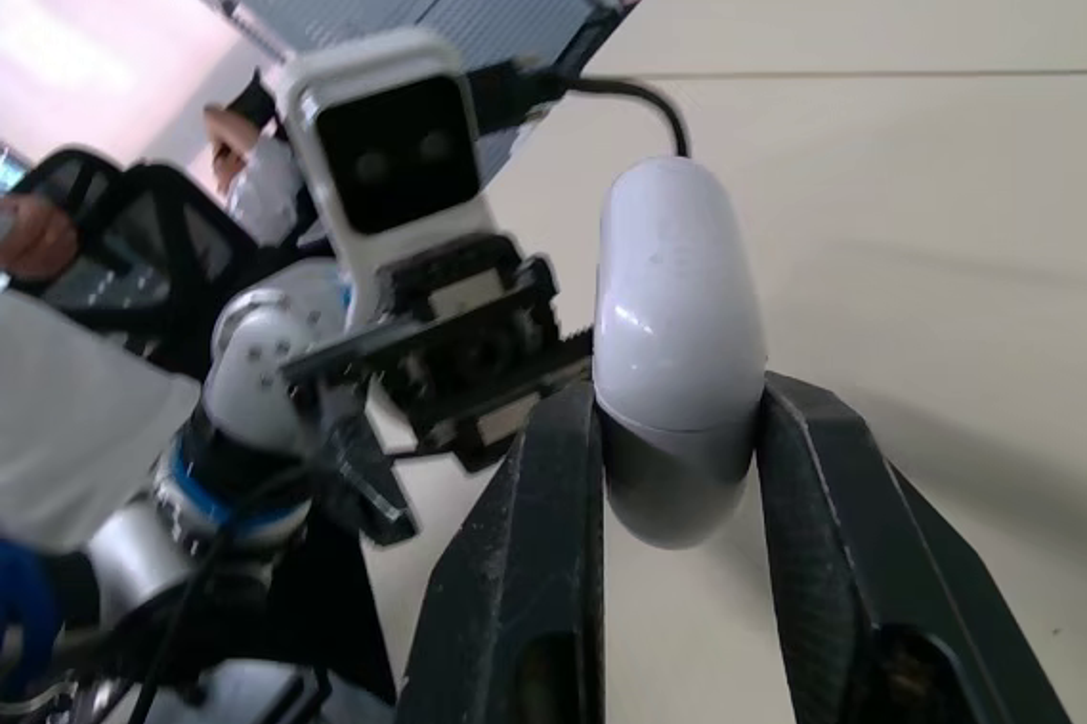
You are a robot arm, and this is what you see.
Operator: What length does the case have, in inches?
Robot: Best guess, 2 inches.
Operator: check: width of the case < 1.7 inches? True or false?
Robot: True.
